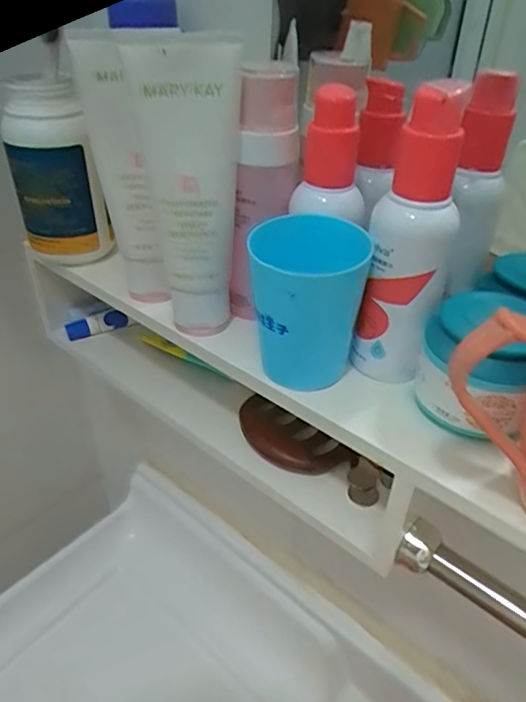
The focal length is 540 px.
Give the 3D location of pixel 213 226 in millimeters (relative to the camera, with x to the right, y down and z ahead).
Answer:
(-28, -72, 308)

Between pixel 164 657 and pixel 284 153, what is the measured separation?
0.545 metres

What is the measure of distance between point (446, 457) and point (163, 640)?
0.477m

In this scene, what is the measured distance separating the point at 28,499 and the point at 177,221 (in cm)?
60.3

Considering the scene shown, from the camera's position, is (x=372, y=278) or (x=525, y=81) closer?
(x=372, y=278)

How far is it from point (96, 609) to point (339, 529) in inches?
16.31

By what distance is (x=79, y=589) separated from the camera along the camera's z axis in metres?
0.628

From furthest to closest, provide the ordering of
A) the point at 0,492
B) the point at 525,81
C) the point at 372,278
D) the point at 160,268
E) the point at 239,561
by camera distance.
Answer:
the point at 525,81, the point at 0,492, the point at 239,561, the point at 160,268, the point at 372,278

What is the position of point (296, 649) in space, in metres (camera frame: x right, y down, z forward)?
(0.035, 0.308, 0.554)

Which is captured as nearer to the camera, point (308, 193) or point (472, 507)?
point (472, 507)

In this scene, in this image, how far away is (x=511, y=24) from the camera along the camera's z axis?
4.900 feet

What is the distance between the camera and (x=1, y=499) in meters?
0.727

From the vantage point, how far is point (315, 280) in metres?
0.256

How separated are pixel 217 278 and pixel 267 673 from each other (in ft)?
1.457

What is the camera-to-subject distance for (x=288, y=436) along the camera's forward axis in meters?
0.384

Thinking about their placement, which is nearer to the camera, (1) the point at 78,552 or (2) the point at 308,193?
(2) the point at 308,193

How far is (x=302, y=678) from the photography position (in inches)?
21.37

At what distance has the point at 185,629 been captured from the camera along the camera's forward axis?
60.7 centimetres

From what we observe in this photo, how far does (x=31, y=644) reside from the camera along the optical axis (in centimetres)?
58.5

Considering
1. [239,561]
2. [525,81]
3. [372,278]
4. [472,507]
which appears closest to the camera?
[472,507]

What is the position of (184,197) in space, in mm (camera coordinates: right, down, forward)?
(-43, -84, 296)

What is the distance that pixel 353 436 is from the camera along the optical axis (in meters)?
0.279

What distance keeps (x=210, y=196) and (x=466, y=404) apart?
0.605 ft
